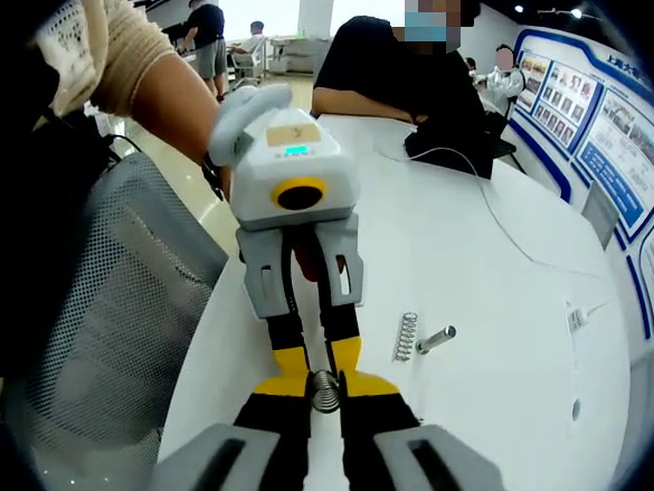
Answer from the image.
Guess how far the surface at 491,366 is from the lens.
20.4 cm.

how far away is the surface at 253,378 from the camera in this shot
18.7 cm.

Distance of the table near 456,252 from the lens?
30.5 cm.

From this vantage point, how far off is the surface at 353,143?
45.5 cm.

